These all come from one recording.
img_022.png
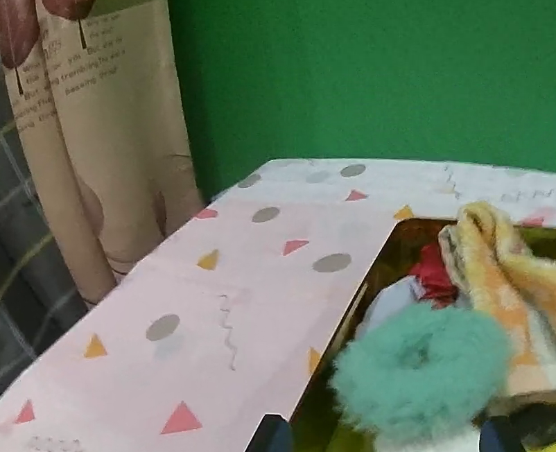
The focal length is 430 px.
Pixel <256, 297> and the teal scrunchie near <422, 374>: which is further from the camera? Pixel <256, 297>.
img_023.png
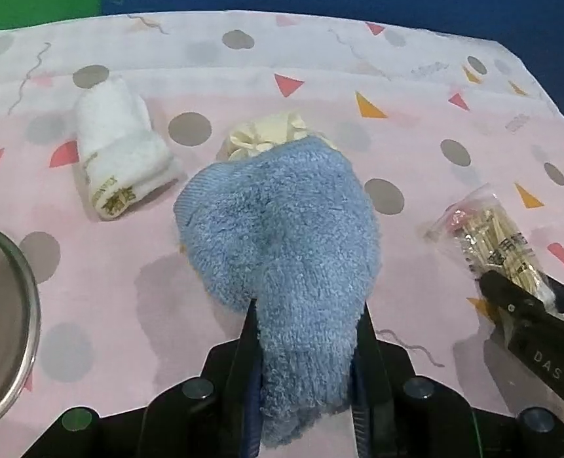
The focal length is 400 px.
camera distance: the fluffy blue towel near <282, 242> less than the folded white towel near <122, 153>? Yes.
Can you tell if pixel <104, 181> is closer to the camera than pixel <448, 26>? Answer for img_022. No.
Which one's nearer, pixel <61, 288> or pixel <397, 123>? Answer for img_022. Pixel <397, 123>.
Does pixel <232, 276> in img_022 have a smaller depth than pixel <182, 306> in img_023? No.
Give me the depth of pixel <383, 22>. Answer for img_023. 438 mm.
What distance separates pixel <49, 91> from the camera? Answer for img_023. 269 mm.
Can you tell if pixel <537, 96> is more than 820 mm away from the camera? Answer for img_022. No.
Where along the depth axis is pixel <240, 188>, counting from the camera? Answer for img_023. 139 mm.
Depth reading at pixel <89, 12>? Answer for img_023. 338 mm.
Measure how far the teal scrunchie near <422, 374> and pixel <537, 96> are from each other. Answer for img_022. 372 mm.
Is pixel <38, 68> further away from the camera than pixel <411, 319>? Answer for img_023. Yes.
